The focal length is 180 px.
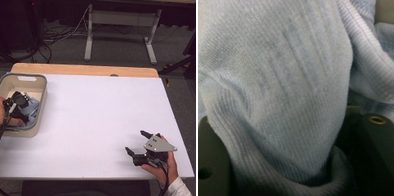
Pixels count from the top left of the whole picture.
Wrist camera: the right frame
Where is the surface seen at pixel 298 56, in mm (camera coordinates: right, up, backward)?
(1, 15, -64)

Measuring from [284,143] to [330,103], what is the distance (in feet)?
0.077

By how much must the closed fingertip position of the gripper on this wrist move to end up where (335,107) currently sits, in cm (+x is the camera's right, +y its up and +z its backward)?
(2.0, 0.3, 4.0)

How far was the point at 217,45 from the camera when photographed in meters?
0.062

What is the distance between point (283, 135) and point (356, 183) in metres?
0.036

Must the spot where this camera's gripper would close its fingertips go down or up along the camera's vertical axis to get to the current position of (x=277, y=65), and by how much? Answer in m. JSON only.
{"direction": "up", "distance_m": 0.018}

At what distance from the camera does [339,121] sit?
78 millimetres

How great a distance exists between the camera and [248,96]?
6.5 cm

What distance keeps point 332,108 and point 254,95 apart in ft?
0.101

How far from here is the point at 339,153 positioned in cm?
8.2

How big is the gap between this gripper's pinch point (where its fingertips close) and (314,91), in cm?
4.8

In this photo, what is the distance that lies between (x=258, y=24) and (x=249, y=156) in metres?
0.046

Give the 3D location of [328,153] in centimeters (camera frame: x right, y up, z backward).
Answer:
(1.3, -2.3, -7.6)

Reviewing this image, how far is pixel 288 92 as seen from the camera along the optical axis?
64 mm

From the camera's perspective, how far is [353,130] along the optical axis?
8.2 cm

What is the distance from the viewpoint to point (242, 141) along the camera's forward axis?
2.38 inches

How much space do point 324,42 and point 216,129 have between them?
52 mm

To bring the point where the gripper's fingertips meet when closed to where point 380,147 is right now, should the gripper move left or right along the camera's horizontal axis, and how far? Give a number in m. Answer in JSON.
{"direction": "right", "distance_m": 0.033}

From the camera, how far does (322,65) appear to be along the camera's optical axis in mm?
68

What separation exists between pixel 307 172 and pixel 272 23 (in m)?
0.057

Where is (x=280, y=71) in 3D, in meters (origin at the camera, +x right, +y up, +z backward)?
(-0.006, 0.010, -0.063)

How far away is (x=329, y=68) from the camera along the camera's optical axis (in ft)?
0.228
